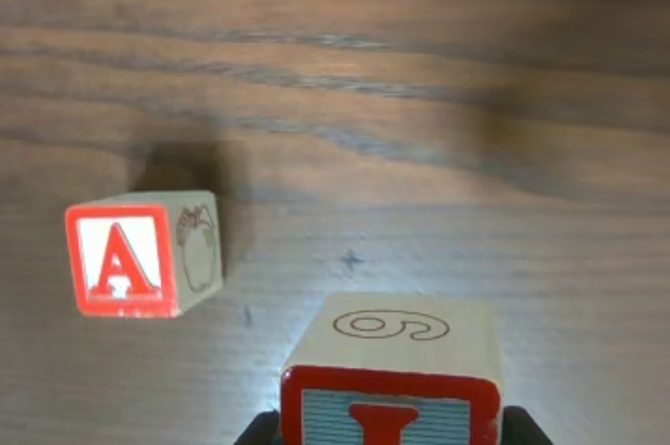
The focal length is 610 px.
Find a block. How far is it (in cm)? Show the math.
Location: (392, 374)
Edges: (282, 419), (499, 434)
Size in pixels = sqrt((499 - 282)**2 + (434 - 419)**2) = 218 px
Real size ~ 2.9 cm
Distance from the camera = focal length * real size / size in pixels = 610 * 2.9 / 218 = 8.1 cm
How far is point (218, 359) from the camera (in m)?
0.195
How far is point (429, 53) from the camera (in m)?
0.166
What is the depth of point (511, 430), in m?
0.080
